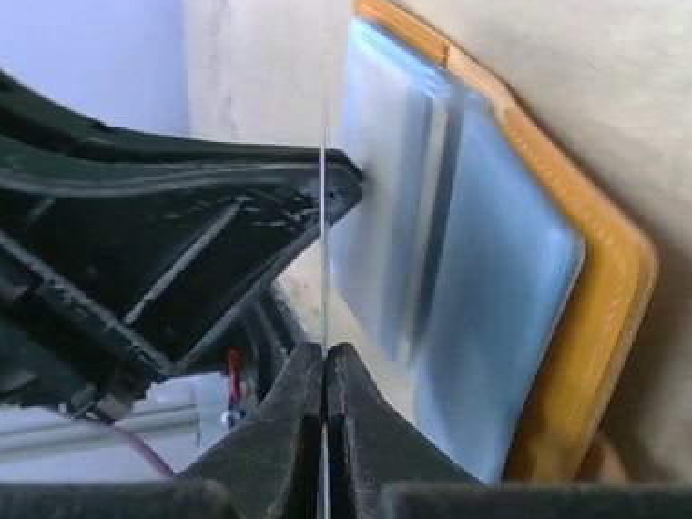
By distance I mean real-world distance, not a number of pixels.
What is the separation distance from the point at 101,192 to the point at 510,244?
116 mm

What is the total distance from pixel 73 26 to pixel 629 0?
2.133 feet

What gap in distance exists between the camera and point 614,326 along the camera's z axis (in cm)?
12.0

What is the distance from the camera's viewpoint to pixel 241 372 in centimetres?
47.8

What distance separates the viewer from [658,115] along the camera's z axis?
12.3cm

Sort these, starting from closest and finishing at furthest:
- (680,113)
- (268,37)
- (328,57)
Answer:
(680,113)
(328,57)
(268,37)

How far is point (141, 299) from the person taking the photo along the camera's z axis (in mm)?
212

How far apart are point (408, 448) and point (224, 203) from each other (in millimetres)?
134

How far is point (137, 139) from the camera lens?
0.221m

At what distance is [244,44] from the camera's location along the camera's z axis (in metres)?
0.429

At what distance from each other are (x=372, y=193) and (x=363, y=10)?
0.061 m

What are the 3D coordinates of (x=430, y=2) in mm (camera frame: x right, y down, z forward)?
(23, -70, 198)

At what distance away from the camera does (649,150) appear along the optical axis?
126 mm

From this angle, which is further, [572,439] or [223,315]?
[223,315]

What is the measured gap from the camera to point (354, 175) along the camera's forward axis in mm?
219

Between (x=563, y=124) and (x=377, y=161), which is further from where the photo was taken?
(x=377, y=161)

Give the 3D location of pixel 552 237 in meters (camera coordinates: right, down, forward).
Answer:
(0.036, -0.004, 0.128)

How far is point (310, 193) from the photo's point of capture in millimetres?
212

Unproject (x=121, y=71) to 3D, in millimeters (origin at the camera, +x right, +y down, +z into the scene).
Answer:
(-221, -184, 701)

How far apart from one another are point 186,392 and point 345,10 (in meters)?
0.622

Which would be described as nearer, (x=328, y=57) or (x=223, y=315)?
(x=223, y=315)

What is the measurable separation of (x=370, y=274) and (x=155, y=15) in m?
0.547

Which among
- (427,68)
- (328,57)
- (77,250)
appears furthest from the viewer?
(328,57)
